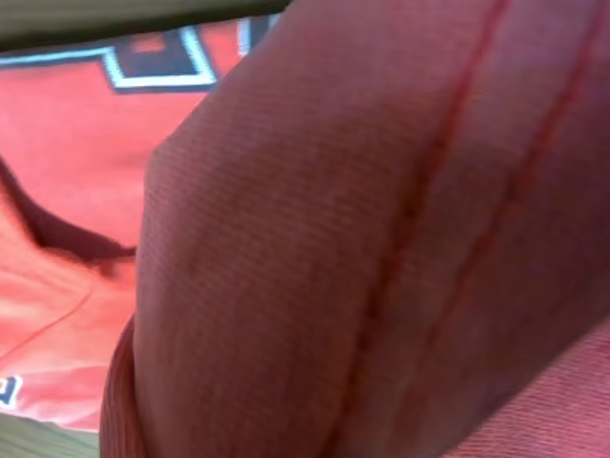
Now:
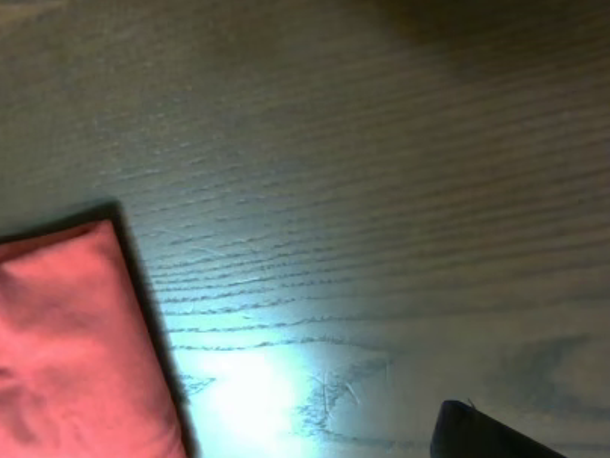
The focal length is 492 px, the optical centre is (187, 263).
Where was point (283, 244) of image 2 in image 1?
out of view
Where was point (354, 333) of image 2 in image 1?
out of view
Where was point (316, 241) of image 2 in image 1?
out of view
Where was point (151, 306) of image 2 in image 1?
out of view
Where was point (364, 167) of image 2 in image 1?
out of view
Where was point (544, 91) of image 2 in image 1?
out of view
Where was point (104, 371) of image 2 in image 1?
out of view
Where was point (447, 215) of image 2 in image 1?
out of view
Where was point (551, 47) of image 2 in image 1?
out of view
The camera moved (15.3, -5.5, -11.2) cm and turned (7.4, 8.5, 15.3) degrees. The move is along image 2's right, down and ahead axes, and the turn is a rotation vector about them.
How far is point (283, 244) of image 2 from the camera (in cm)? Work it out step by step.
Same point in image 1: out of view, so can't triangulate
Estimated depth ≈ 21.8 cm
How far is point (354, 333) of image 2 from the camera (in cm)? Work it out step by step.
Same point in image 1: out of view, so can't triangulate
Estimated depth ≈ 22.4 cm
